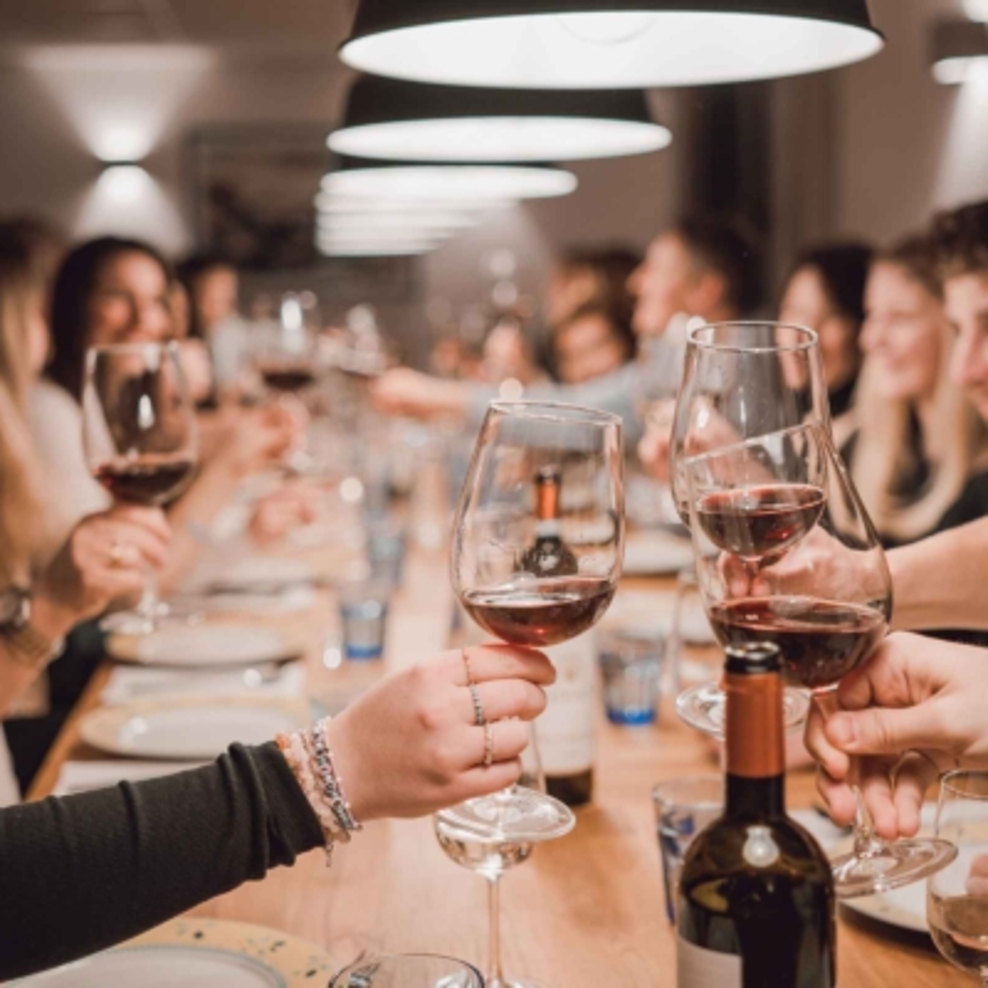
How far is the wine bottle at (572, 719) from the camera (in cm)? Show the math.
Edges: (588, 632), (570, 805)
Physical size ≈ 18.5 cm
Size in the image = √((588 − 570)² + (805 − 632)²) = 174 px
Focal length ≈ 1470 px
Depth = focal length × physical size ÷ size in the image = 1470 × 18.5 ÷ 174 = 156.3 cm
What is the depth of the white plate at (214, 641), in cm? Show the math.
Edges: (105, 644), (301, 645)
Physical size ≈ 29.7 cm
Size in the image = √((301 − 105)² + (645 − 644)²) = 196 px
Depth = focal length × physical size ÷ size in the image = 1470 × 29.7 ÷ 196 = 222.8 cm
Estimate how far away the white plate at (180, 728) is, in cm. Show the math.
Edges: (80, 724), (307, 724)
Physical size ≈ 27.9 cm
Size in the image = 307 − 80 = 227 px
Depth = focal length × physical size ÷ size in the image = 1470 × 27.9 ÷ 227 = 180.7 cm
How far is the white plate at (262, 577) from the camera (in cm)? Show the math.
Edges: (210, 578), (319, 577)
Physical size ≈ 21.7 cm
Size in the image = √((319 − 210)² + (578 − 577)²) = 109 px
Depth = focal length × physical size ÷ size in the image = 1470 × 21.7 ÷ 109 = 292.7 cm
